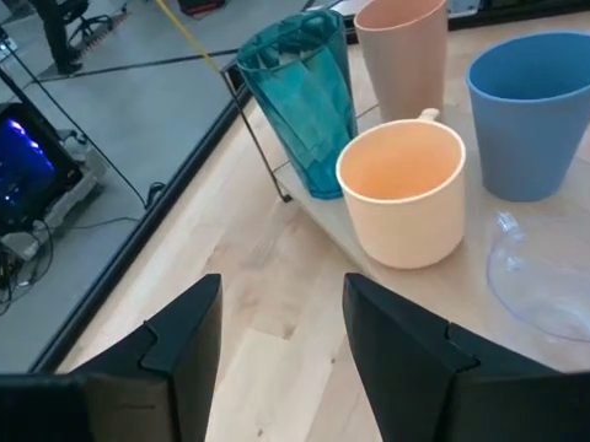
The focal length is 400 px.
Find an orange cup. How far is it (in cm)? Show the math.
Location: (401, 161)
Edges: (387, 123), (435, 261)
Size in the image = √((435 − 387)² + (261 − 123)²) = 146 px
True size ≈ 11.0 cm
Depth = focal length × true size ÷ size in the image = 400 × 11.0 ÷ 146 = 30.1 cm
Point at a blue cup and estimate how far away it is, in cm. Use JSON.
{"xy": [537, 77], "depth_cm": 29.3}
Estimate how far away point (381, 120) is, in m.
0.45
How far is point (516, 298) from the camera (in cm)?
26.8
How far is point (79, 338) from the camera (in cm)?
46.5
